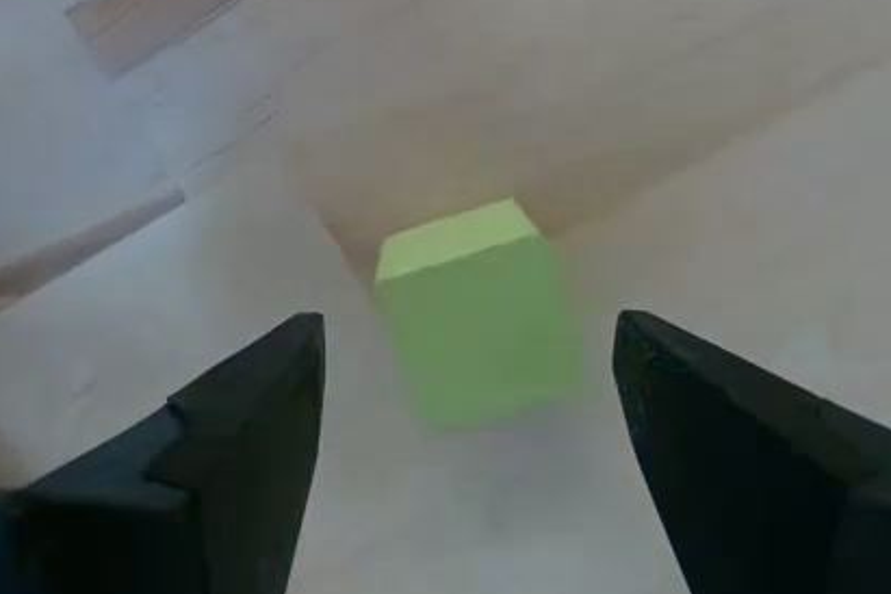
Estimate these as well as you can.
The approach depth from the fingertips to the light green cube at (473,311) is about 0.9 cm.
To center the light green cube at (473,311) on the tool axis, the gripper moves 0.0 cm left and 0.2 cm up.
